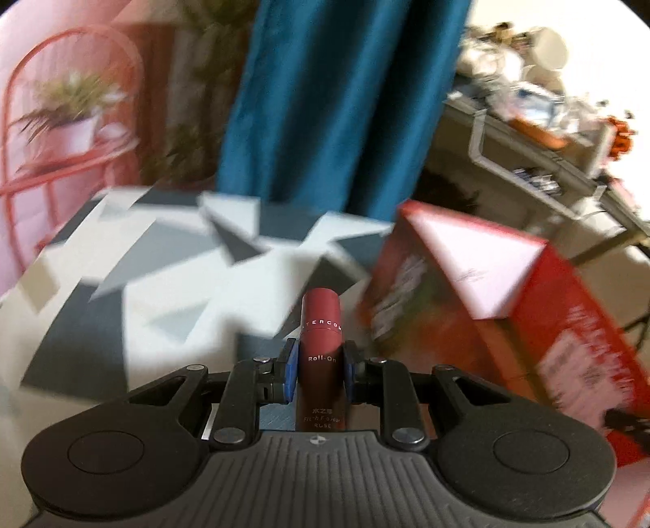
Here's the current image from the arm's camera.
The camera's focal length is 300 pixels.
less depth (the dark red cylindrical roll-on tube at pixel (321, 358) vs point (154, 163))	The dark red cylindrical roll-on tube at pixel (321, 358)
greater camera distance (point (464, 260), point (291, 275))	Point (291, 275)
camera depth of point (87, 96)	482 mm
